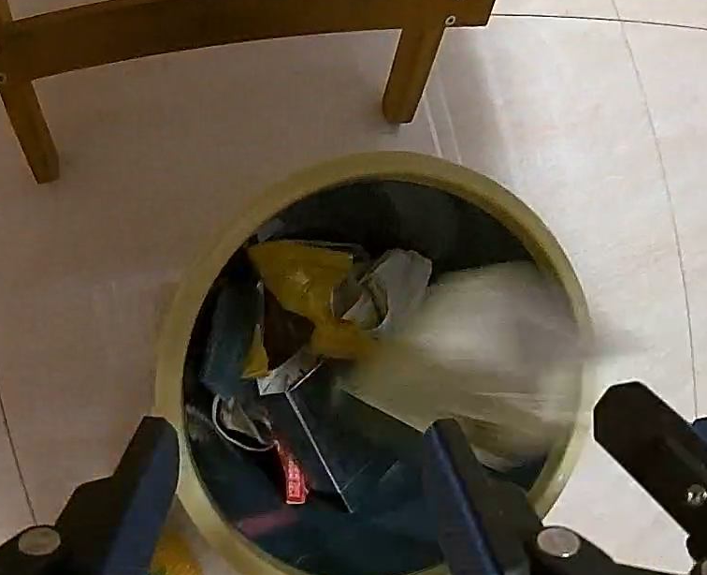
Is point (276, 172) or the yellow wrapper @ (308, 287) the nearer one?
The yellow wrapper @ (308, 287), it seems.
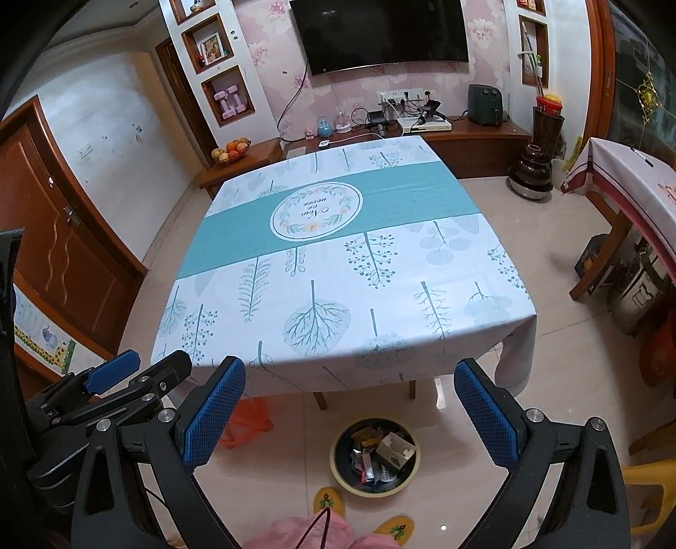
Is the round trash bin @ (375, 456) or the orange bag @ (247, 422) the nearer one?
The round trash bin, it seems.
